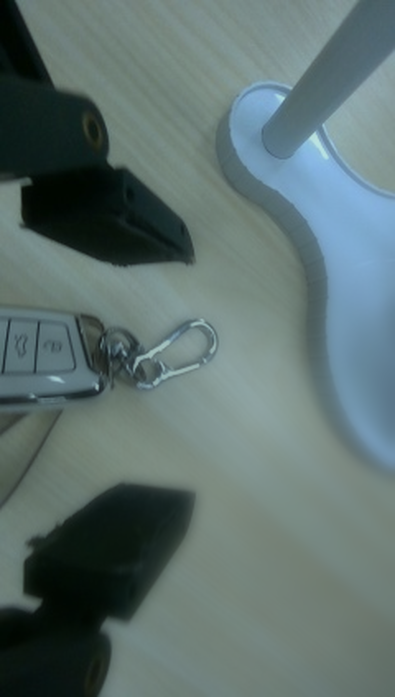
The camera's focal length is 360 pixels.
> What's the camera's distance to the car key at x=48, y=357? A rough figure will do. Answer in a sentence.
Its depth is about 0.13 m.
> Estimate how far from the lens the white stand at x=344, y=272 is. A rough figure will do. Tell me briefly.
Somewhere near 0.19 m.
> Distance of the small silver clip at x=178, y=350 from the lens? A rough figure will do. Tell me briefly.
Approximately 0.17 m.
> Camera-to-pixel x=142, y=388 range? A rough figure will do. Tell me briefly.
Estimated at 0.16 m.
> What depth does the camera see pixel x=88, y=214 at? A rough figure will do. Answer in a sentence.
The camera is 0.07 m from pixel x=88, y=214.
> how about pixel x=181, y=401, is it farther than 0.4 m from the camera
No
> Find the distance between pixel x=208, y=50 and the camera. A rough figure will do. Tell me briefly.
Maybe 0.18 m.
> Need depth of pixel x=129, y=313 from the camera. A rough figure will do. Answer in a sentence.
The camera is 0.16 m from pixel x=129, y=313.
